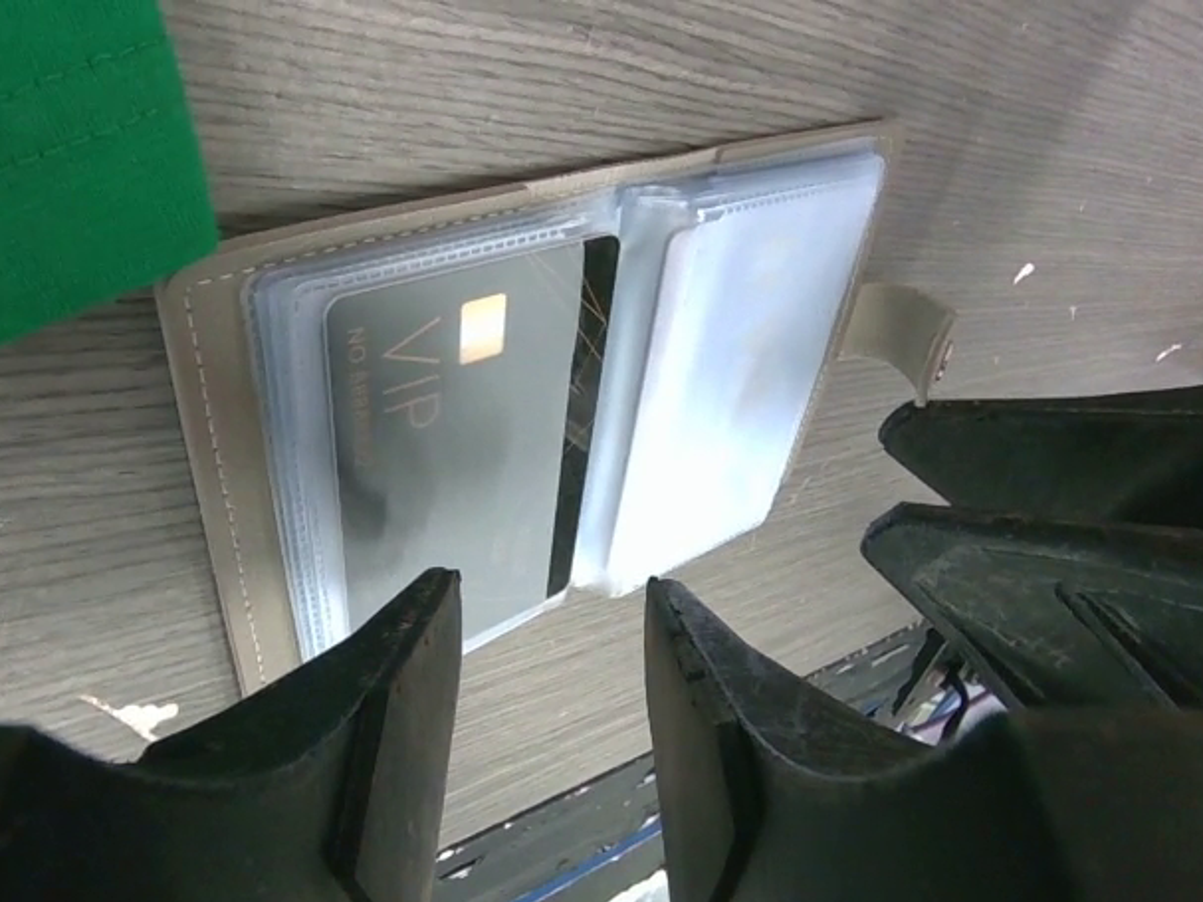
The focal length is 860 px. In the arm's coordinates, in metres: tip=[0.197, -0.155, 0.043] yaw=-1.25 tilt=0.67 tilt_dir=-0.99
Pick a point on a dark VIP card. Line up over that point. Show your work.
Dark VIP card: pixel (446, 439)
Where the gripper would land: (481, 518)
Gap right in the image ≈ -0.006 m
Gap up in the image ≈ 0.022 m
Image right, in the arm's axes = (cos(yaw), sin(yaw)) = (cos(-1.25), sin(-1.25)) = (0.315, -0.949)
Image up, in the arm's axes = (-sin(yaw), cos(yaw)) = (0.949, 0.315)
Move = gap right · image right + gap up · image up = -0.006 · (0.315, -0.949) + 0.022 · (0.949, 0.315) = (0.019, 0.013) m
New position = tip + move = (0.197, -0.155) + (0.019, 0.013) = (0.216, -0.142) m
Length of the move = √(0.019² + 0.013²) = 0.023 m
Already lined up (within 0.02 m)? 0.023 ≥ 0.02, so no
